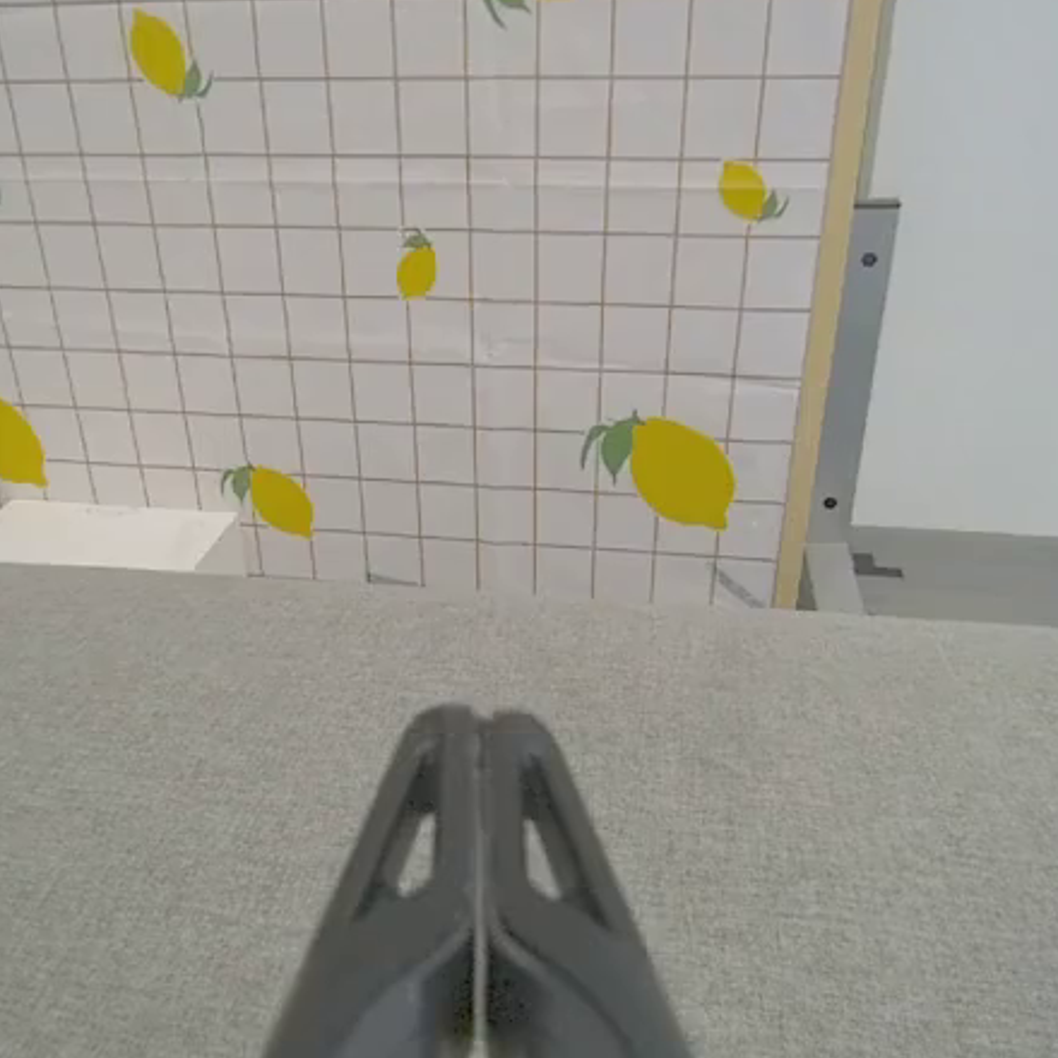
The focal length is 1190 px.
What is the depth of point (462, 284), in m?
0.894
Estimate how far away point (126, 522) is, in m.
1.041
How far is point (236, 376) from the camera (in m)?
0.973
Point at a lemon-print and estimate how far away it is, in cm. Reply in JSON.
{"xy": [686, 477], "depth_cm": 93.4}
